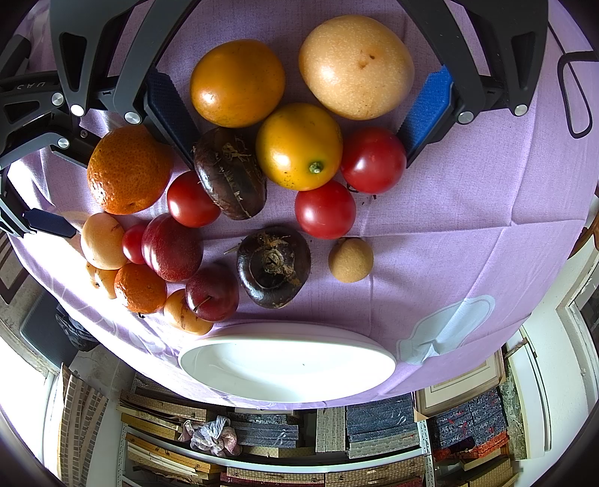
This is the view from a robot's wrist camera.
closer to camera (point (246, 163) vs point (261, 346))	point (246, 163)
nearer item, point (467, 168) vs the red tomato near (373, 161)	the red tomato near (373, 161)
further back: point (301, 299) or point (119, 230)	point (301, 299)
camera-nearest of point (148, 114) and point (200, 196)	point (148, 114)
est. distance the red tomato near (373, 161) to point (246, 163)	2.0 inches
